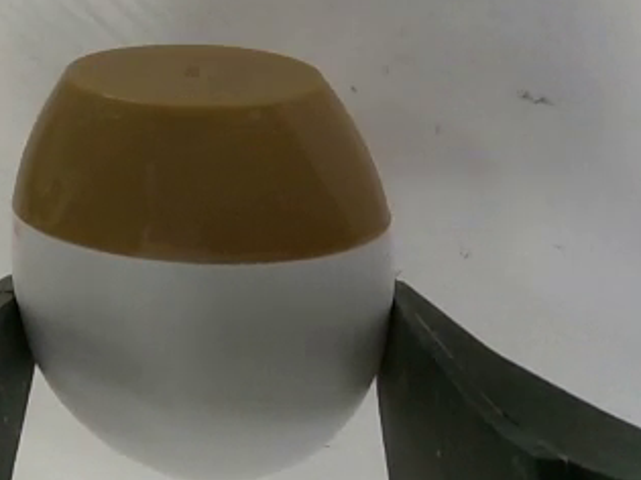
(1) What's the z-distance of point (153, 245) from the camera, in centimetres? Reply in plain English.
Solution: Roughly 11.0 centimeters from the viewpoint.
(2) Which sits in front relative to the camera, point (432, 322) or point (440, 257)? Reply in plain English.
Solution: Point (432, 322) sits closer.
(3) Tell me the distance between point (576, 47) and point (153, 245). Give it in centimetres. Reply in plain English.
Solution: That's roughly 9.8 centimeters.
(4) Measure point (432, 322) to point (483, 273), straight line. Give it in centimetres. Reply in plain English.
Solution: Close to 7.5 centimeters.
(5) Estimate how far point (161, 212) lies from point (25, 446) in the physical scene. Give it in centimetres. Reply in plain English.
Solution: Approximately 15.2 centimeters.
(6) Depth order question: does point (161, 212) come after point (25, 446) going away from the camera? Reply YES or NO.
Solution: NO
